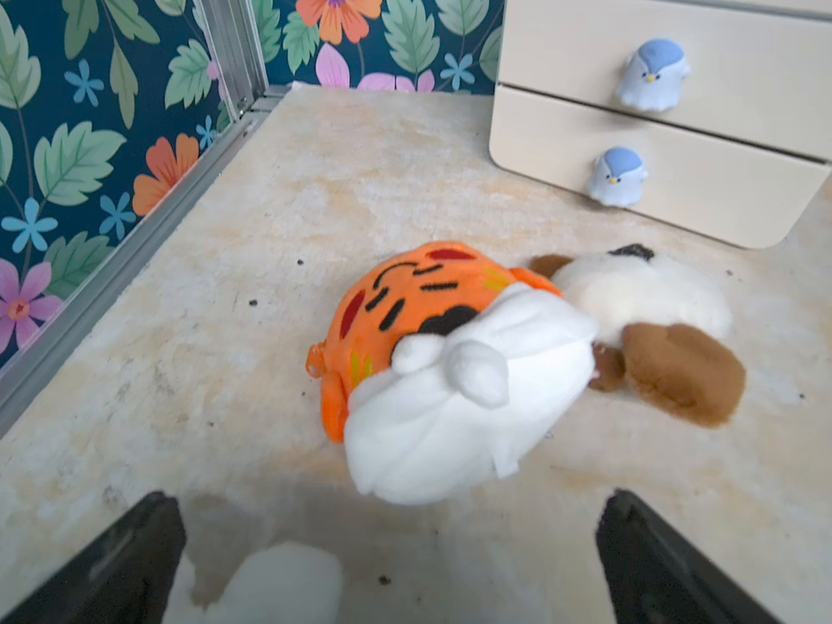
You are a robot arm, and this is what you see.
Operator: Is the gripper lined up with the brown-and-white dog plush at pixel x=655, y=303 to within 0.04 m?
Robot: no
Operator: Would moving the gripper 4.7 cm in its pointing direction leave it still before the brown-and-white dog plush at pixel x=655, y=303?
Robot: yes
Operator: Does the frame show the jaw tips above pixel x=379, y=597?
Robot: yes
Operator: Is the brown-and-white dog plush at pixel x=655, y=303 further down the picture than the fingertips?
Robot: no
